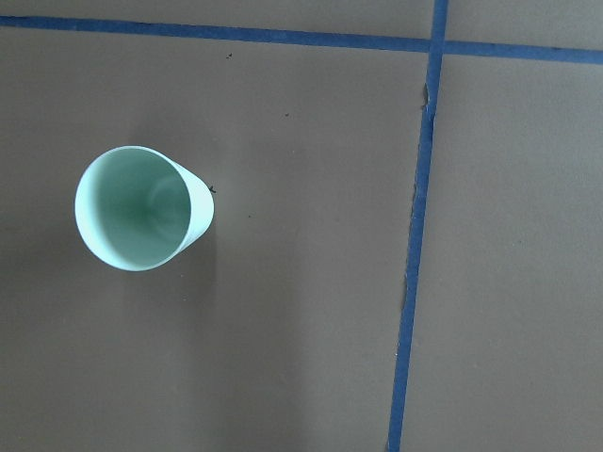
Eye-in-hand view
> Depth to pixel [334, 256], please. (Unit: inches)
Approx. 13.6 in.
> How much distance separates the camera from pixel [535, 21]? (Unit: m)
Approx. 0.326 m.
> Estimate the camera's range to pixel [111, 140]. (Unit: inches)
Approx. 13.9 in.
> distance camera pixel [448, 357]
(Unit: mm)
Approx. 345 mm.
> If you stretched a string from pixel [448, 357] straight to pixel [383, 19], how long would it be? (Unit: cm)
Approx. 26.8 cm.
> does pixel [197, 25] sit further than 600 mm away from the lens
No.
